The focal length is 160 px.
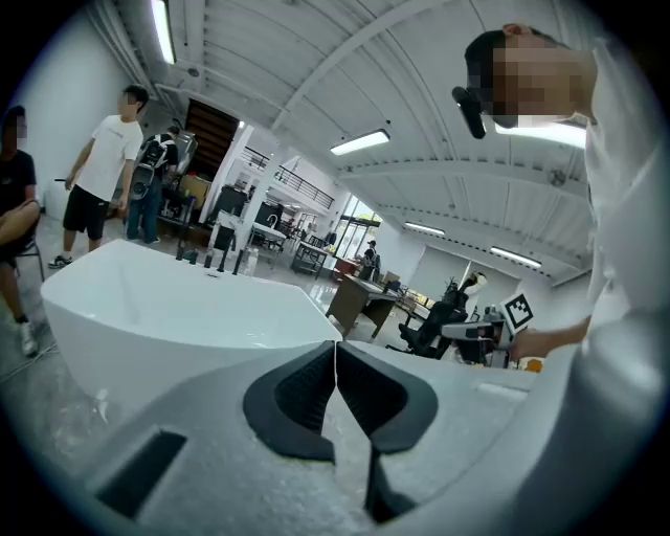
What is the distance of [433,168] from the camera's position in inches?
79.38

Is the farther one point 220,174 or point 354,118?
point 220,174

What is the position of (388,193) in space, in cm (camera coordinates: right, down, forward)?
(143.2, -191.2, 395.1)

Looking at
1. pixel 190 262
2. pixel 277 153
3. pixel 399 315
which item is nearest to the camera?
pixel 190 262

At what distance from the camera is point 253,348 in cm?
54.5

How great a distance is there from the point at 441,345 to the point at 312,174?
20.071 feet

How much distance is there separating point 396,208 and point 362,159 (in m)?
2.140

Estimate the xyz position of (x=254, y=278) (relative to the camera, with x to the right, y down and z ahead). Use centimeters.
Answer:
(-64.5, 12.2, 117.7)

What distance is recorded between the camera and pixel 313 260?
4.313 m

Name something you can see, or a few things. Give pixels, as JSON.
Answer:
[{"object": "glossy white bathtub", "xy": [158, 305]}]

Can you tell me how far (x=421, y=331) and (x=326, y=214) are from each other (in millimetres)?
4640

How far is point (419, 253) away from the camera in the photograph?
186.76 inches

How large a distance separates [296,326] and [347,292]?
1214mm

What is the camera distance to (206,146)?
2.646m

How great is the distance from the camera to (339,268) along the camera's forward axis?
15.417ft

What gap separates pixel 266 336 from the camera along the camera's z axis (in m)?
0.648

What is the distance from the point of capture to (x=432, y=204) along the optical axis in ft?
11.222

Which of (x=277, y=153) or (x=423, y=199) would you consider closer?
(x=277, y=153)
